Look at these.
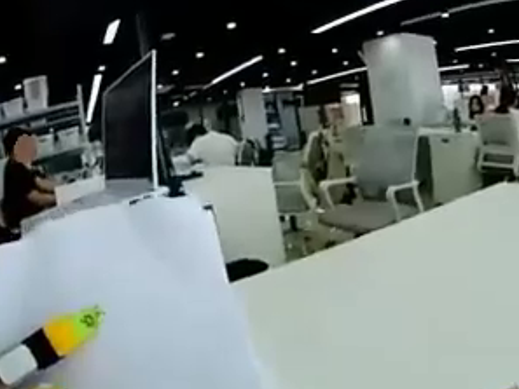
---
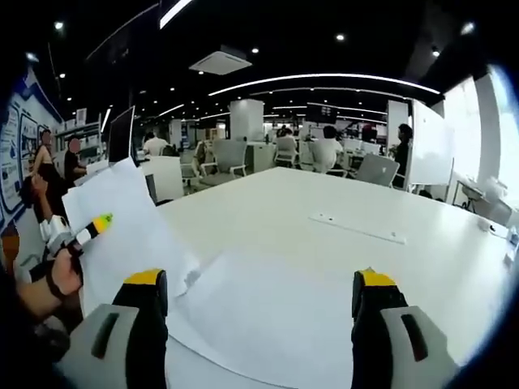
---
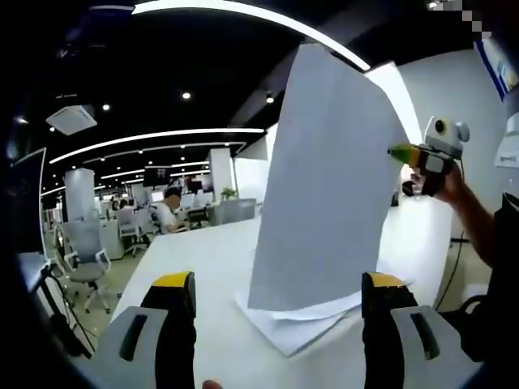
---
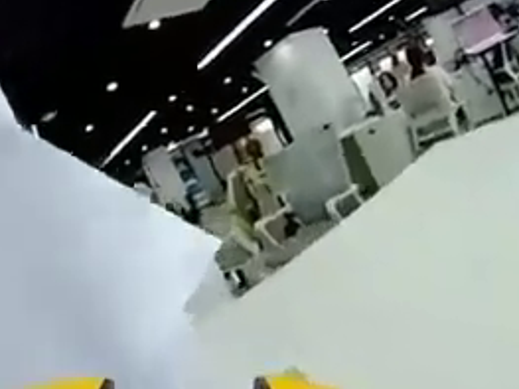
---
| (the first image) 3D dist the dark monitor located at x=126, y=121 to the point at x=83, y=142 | 4.003 m |
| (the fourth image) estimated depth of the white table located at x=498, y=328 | 0.253 m |
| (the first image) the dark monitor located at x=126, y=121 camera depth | 0.726 m |
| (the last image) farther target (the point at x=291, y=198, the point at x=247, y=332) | The point at x=291, y=198 |
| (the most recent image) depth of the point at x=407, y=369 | 0.266 m |
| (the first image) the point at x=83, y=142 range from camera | 4.201 m |
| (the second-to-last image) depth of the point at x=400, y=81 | 1.620 m |
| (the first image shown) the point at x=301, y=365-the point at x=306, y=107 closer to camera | The point at x=301, y=365 |
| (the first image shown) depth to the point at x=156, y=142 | 0.613 m |
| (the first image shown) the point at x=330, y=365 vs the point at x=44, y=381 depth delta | 0.093 m |
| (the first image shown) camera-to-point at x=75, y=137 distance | 4.197 m |
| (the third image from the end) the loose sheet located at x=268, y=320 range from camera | 0.189 m |
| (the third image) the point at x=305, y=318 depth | 0.232 m |
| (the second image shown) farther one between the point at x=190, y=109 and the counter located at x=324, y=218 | The point at x=190, y=109 |
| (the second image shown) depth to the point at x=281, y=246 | 0.355 m |
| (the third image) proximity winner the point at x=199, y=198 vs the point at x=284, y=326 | The point at x=284, y=326 |
